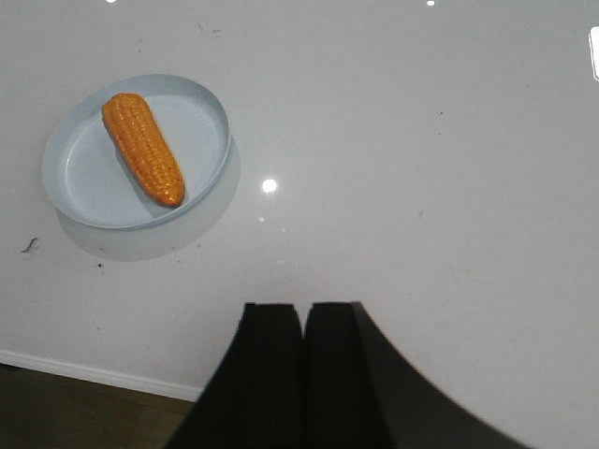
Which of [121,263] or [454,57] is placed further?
[454,57]

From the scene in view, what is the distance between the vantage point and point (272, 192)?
1.413ft

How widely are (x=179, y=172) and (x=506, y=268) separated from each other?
29.4 cm

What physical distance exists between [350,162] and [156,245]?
195 millimetres

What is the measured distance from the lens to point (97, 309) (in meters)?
0.390

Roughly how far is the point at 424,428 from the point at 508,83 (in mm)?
474

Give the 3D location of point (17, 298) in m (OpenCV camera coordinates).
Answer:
(-0.241, 0.074, 0.401)

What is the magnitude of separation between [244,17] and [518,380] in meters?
0.472

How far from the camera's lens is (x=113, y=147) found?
1.546 feet

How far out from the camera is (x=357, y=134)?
454mm

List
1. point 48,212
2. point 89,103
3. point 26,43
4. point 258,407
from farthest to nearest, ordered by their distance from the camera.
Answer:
point 26,43
point 89,103
point 48,212
point 258,407

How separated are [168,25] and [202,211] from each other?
0.880 ft

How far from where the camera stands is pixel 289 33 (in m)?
0.534

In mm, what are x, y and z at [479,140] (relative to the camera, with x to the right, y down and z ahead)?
(173, -69, 437)

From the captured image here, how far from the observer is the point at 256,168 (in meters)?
0.445

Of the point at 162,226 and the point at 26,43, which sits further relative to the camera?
the point at 26,43

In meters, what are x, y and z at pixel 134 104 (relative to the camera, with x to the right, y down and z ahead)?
(-0.155, -0.105, 0.443)

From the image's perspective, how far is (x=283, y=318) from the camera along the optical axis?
0.103 m

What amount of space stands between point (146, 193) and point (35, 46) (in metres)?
0.299

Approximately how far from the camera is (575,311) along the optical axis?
355 millimetres

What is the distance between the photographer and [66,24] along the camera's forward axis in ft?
1.891

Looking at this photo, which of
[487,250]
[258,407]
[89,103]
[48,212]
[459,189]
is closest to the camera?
[258,407]

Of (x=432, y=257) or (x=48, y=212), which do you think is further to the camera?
(x=48, y=212)
